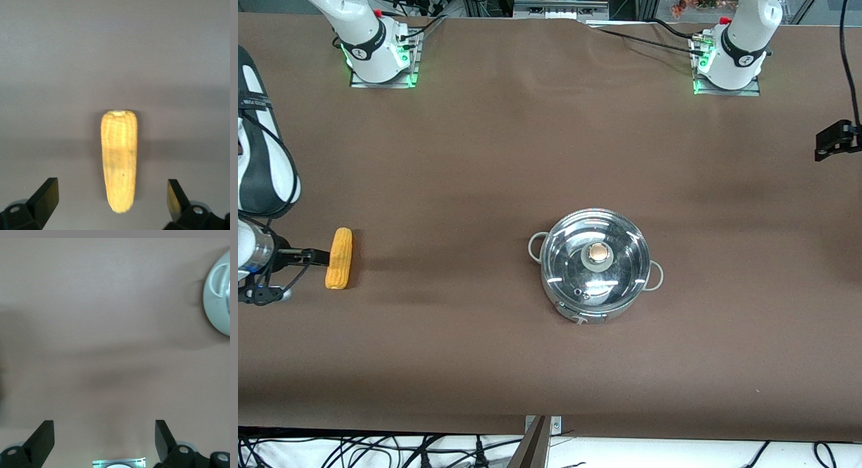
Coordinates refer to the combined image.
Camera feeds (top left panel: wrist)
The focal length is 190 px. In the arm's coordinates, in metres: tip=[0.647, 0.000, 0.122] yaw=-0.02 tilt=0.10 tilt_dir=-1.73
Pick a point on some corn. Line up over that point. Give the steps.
Corn: at (119, 160)
Where the gripper would land: (118, 148)
Error right in the picture ≈ 0.001 m
Error up in the picture ≈ -0.018 m
Picture right, in the arm's axes = (cos(yaw), sin(yaw)) = (cos(-0.02), sin(-0.02)) = (1.000, -0.020)
Picture up, in the arm's axes = (-sin(yaw), cos(yaw)) = (0.020, 1.000)
Move = error right × picture right + error up × picture up = 0.001 × (1.000, -0.020) + (-0.018) × (0.020, 1.000) = (0.001, -0.018) m
Goal = tip + move = (0.647, 0.000) + (0.001, -0.018) = (0.648, -0.018) m
Length of the move = √(0.001² + (-0.018)²) = 0.018 m
Lined up already (within 0.02 m)? 0.018 < 0.02, so yes
